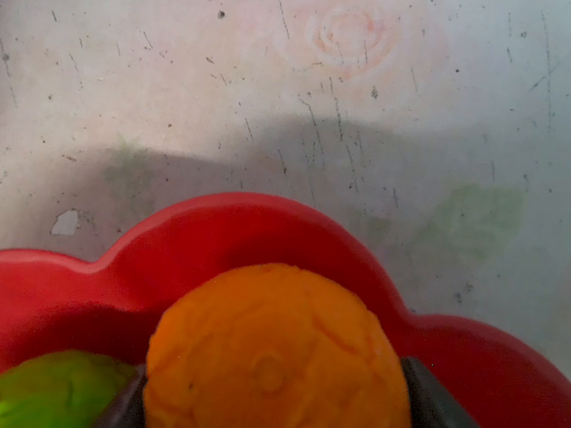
[request] Which of the green fruit near [19, 423] and the orange fruit near [273, 367] is closer to the fingertips of the robot arm?
[reply] orange fruit
[request] Before grasping the red bowl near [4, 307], should you move the gripper right? Yes or no?
[reply] No
[request] What's the image-vertical offset of the red bowl from the gripper's line in the wrist camera, in centimeters? Just the number. Positive means down.
[reply] -0.6
[request] How far ahead, along the approach direction, is the red bowl from the gripper fingers, in centimeters? Just the number.
[reply] 1.7
